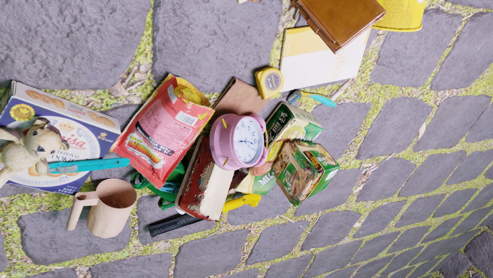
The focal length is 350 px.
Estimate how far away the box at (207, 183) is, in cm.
74.3
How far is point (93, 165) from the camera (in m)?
0.638
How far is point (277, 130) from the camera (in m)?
0.823
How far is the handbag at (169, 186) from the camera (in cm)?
78.0
